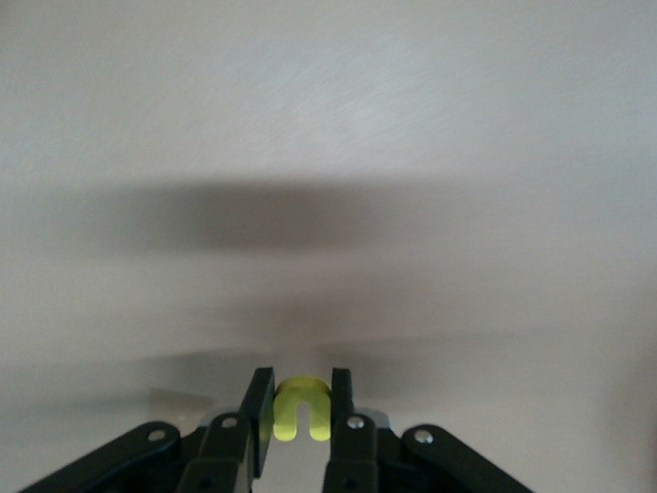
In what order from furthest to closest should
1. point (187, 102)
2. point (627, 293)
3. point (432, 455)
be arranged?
point (627, 293)
point (187, 102)
point (432, 455)

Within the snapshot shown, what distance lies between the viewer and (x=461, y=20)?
0.513 ft

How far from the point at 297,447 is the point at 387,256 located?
0.335ft

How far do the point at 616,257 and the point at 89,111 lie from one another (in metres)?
0.232

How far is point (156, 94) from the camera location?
0.520 ft

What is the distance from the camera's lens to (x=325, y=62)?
15.8 cm

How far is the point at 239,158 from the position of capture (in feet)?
0.539

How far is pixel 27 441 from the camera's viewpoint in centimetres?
18.6

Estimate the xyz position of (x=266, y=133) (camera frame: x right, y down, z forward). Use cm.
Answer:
(-2.5, -4.6, 16.3)

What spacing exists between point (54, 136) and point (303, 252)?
110 mm

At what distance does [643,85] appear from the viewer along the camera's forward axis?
16.3cm

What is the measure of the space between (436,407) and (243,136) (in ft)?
0.496

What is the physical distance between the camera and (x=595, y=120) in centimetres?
16.5

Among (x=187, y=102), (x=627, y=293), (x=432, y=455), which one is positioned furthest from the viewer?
(x=627, y=293)

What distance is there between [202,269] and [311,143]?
0.071 m

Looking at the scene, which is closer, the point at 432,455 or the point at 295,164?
the point at 432,455

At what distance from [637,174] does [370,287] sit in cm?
12.5

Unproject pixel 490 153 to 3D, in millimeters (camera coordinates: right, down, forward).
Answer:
(68, -39, 167)

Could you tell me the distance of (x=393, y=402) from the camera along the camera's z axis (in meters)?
0.188

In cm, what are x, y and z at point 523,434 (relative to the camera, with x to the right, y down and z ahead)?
(9.5, 9.2, 19.3)

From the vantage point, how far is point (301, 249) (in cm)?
17.2

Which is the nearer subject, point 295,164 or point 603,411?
point 295,164

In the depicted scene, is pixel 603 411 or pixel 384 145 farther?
pixel 603 411
